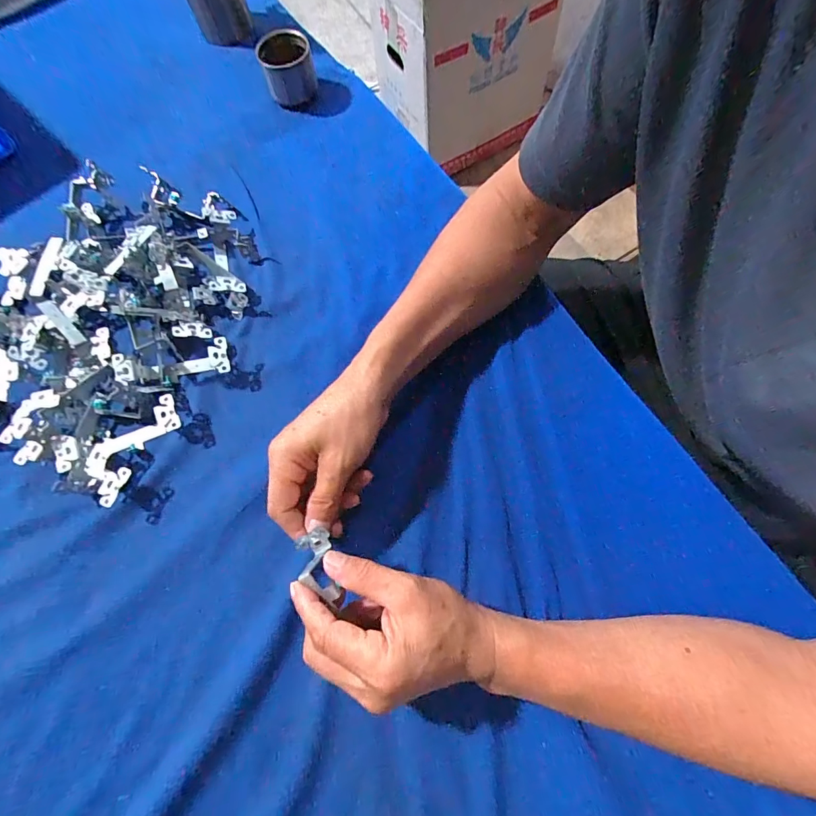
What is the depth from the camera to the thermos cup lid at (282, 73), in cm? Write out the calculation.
Edges: (275, 29), (303, 106)
Real size across the line of sight: about 10.1 cm
Apparent size = sqrt((303 - 275)^2 + (106 - 29)^2) = 82 px
Focal length: about 410 px
Depth = focal length * real size / apparent size = 410 * 10.1 / 82 = 50.5 cm
